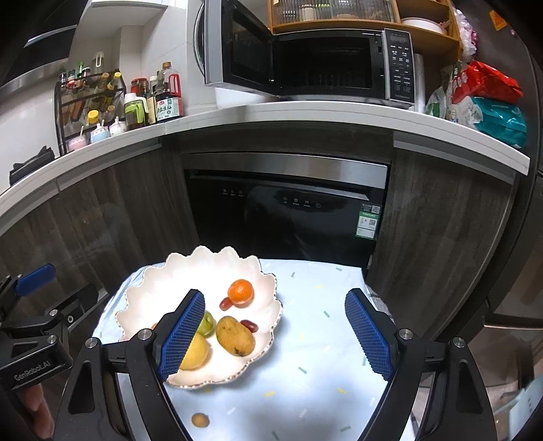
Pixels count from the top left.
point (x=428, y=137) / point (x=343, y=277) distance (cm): 33
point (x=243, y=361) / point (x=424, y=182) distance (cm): 45
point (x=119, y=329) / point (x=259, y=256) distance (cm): 46
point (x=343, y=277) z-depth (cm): 40
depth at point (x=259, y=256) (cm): 65
